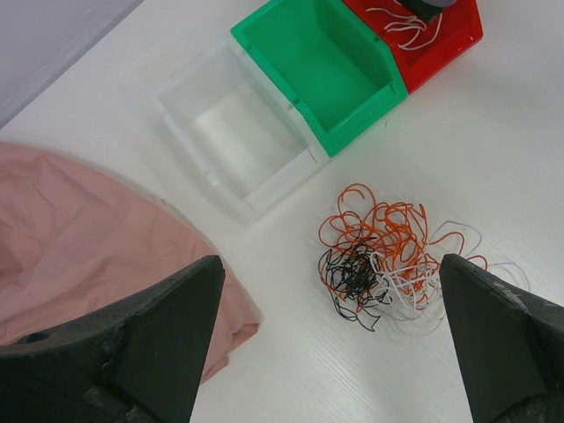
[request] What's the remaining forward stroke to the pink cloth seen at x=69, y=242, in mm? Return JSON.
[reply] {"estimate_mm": 175}
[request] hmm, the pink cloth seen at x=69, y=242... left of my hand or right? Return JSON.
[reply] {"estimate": "left"}
